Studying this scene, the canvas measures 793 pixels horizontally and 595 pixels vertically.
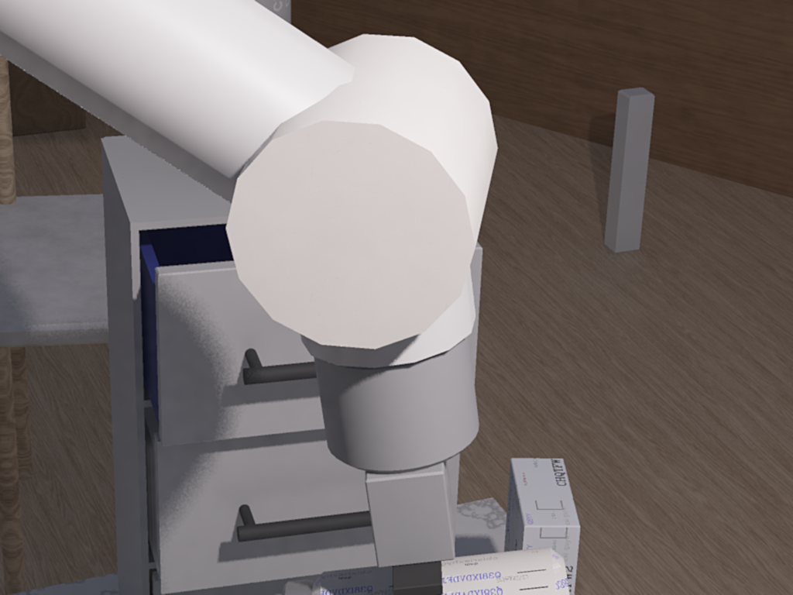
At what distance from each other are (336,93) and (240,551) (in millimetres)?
595

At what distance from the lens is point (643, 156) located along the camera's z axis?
3.59m

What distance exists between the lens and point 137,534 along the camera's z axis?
1349 millimetres

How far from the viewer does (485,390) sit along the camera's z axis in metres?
3.15

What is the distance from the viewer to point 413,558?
85.9cm

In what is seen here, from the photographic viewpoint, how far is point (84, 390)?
3100 mm

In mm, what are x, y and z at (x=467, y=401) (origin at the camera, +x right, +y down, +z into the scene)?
(32, 48, 849)

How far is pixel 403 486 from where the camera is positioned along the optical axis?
84.3 centimetres

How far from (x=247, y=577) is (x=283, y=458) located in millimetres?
99

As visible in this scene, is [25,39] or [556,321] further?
[556,321]

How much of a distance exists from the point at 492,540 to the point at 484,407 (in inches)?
57.53

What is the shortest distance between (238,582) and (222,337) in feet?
0.69

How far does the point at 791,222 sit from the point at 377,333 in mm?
3156

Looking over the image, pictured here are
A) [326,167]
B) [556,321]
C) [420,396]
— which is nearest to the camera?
[326,167]

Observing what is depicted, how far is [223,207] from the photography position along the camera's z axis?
4.106 feet

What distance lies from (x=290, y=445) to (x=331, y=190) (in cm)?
53.7

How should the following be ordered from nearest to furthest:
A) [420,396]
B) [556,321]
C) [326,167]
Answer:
1. [326,167]
2. [420,396]
3. [556,321]

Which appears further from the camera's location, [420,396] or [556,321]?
[556,321]

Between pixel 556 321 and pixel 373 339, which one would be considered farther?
pixel 556 321

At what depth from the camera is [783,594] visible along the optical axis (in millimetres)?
2641

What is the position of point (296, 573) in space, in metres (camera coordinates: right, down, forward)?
(-0.072, 0.198, 1.328)

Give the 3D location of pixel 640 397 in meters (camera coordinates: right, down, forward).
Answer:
(0.413, 0.169, 3.146)

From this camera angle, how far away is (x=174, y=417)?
121.9cm
